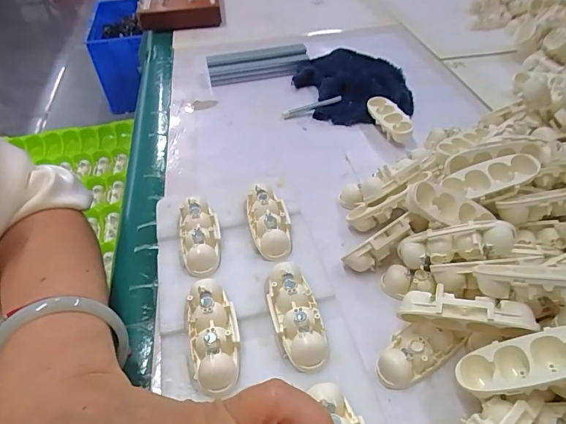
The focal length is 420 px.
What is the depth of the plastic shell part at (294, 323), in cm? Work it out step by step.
Edges: (277, 263), (313, 371)
Real size ≈ 6.0 cm
Size in pixels = √((313 - 277)² + (371 - 263)²) = 114 px
Distance = focal length · real size / size in pixels = 420 · 6.0 / 114 = 22.1 cm
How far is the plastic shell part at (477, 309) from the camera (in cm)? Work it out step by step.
Edges: (402, 300), (540, 327)
Real size ≈ 7.2 cm
Size in pixels = √((540 - 402)² + (327 - 300)²) = 141 px
Distance = focal length · real size / size in pixels = 420 · 7.2 / 141 = 21.4 cm
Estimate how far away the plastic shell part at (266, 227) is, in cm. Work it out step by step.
Edges: (259, 183), (278, 259)
Real size ≈ 5.2 cm
Size in pixels = √((278 - 259)² + (259 - 183)²) = 78 px
Distance = focal length · real size / size in pixels = 420 · 5.2 / 78 = 28.0 cm
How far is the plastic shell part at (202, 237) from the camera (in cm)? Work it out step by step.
Edges: (194, 196), (205, 276)
Real size ≈ 5.2 cm
Size in pixels = √((205 - 194)² + (276 - 196)²) = 81 px
Distance = focal length · real size / size in pixels = 420 · 5.2 / 81 = 27.0 cm
